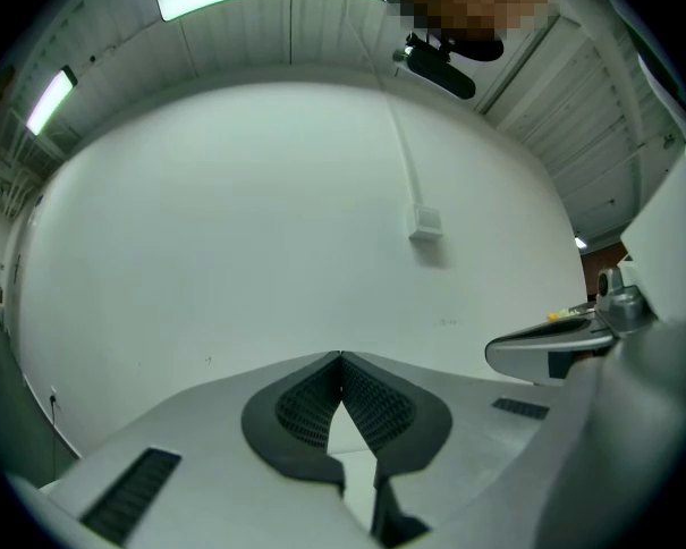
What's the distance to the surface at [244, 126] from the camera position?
44.3 cm
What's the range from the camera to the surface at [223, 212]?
37.3 cm
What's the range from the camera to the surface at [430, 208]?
41.2 cm
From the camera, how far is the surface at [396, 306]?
39.2 cm
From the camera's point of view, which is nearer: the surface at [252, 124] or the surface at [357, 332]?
the surface at [357, 332]
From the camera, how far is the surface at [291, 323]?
34.9 cm
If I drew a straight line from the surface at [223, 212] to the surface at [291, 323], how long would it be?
33.1 cm
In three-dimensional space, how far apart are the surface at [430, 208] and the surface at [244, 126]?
69.1 cm
